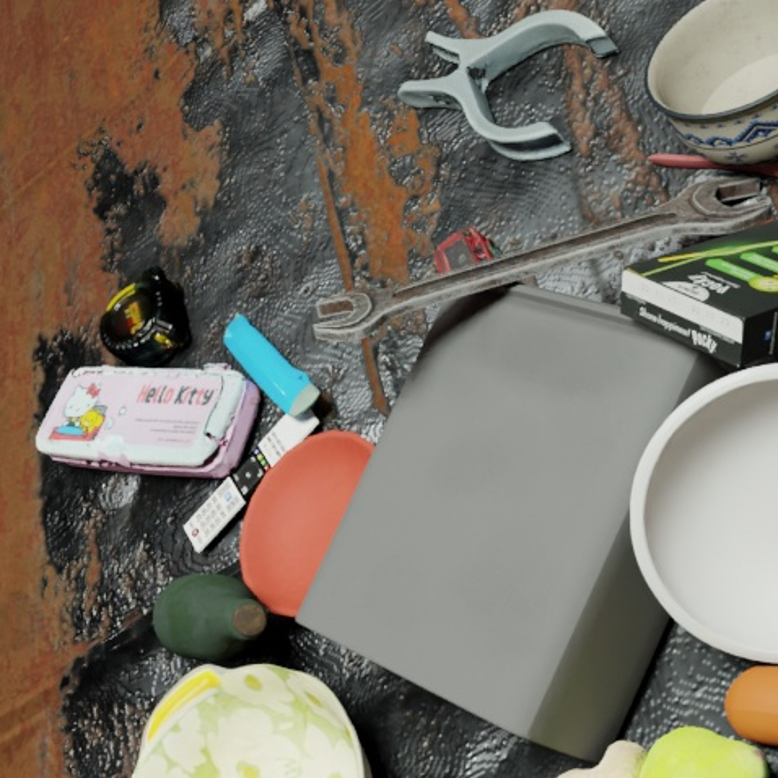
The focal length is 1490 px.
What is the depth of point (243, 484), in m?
1.006
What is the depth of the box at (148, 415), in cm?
107.4
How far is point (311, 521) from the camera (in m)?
0.920
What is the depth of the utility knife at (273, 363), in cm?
103.5
